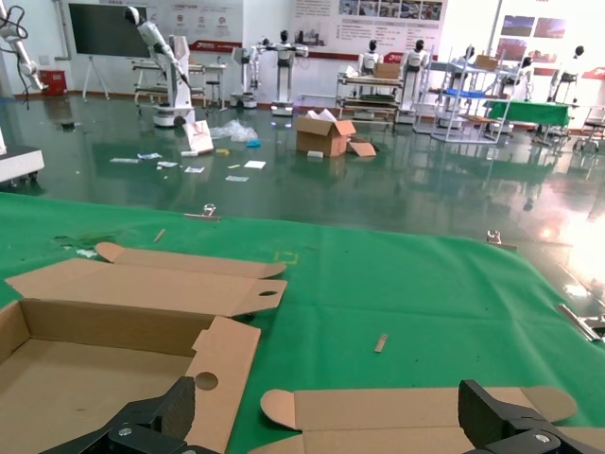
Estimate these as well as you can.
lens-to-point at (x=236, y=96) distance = 5.88 meters.
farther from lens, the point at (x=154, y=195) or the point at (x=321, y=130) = The point at (x=321, y=130).
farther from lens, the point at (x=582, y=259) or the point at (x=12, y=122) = The point at (x=12, y=122).
